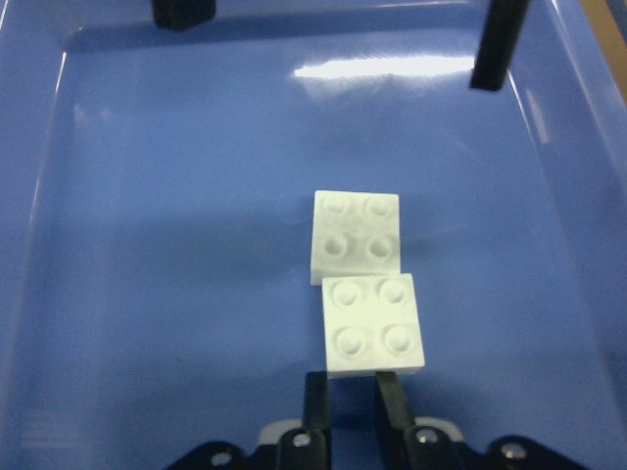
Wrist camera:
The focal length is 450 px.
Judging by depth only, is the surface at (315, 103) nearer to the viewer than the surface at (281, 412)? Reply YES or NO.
NO
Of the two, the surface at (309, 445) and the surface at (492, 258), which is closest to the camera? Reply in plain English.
The surface at (309, 445) is the nearer one.
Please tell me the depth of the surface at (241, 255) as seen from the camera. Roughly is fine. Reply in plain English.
The depth is 18 centimeters.
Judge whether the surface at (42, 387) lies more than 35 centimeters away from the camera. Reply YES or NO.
NO
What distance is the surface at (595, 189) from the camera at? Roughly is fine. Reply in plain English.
About 17 centimeters.
